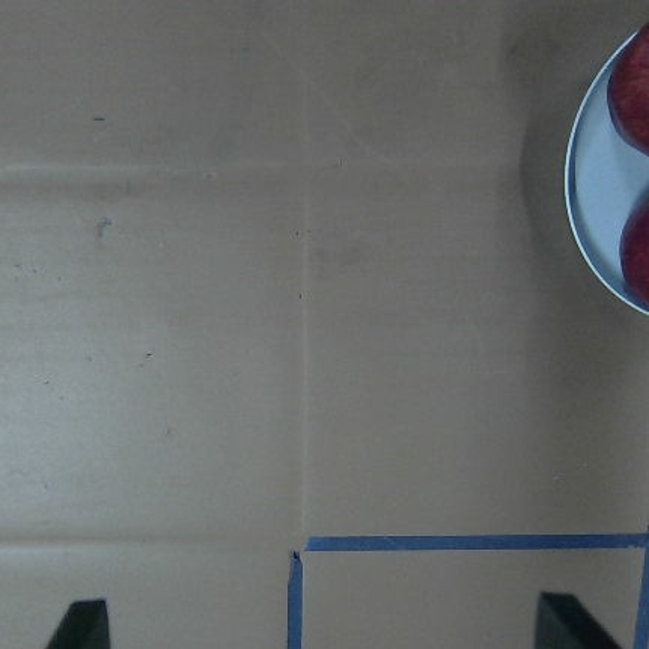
would the gripper's fingertips end up short of the plate at (610, 173) after going 100 mm forward?
Answer:
yes
Keeping the gripper fixed, which way in the image must the plate at (610, 173) be moved to line up with it: left or right?
Answer:
left
